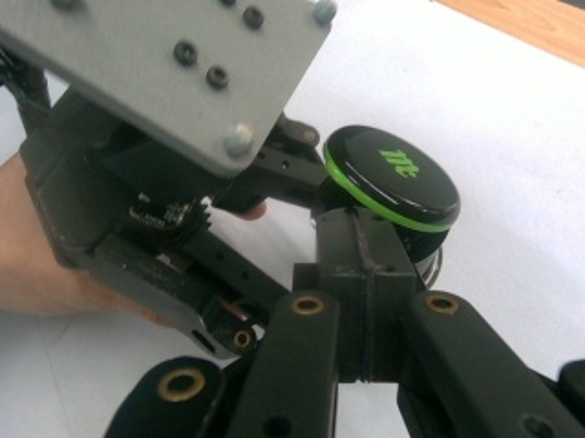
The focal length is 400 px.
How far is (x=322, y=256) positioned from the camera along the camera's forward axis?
0.096 m

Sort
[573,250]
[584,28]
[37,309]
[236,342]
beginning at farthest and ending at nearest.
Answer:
[584,28], [573,250], [37,309], [236,342]

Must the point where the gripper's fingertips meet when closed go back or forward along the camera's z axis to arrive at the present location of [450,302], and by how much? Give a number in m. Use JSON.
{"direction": "back", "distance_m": 0.030}

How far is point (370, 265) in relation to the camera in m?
0.090

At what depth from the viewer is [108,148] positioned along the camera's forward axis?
0.081 meters

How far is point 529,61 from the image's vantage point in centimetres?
27.8

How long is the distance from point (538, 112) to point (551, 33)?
0.386 feet

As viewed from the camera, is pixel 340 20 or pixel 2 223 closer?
pixel 2 223

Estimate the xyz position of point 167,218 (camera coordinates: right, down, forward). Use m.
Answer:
(-0.029, 0.000, 0.095)

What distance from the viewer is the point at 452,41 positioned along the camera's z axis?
0.306 metres

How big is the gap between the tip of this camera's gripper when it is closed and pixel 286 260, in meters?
0.119

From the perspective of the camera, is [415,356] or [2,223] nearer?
[415,356]

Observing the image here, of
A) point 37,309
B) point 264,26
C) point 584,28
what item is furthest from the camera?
point 584,28

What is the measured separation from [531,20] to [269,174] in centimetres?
32.4

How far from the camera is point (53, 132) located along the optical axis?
9.1 centimetres

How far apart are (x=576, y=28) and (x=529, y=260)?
240 mm

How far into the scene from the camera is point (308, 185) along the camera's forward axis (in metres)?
0.147

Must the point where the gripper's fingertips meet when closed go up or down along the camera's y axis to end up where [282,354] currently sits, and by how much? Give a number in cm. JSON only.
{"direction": "down", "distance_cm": 1.7}

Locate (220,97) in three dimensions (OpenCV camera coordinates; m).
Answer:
(-0.011, -0.019, 0.064)

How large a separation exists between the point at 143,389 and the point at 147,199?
0.145 feet

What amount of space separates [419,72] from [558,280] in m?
0.178

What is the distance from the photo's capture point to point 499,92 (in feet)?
0.877

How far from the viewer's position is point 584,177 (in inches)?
8.67

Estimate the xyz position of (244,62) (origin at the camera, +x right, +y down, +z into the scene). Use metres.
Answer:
(-0.008, -0.027, 0.069)

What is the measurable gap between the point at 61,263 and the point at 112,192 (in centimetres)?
2.6

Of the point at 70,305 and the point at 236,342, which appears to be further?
the point at 70,305

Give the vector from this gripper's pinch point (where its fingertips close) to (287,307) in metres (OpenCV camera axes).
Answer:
(-0.016, 0.012, -0.031)
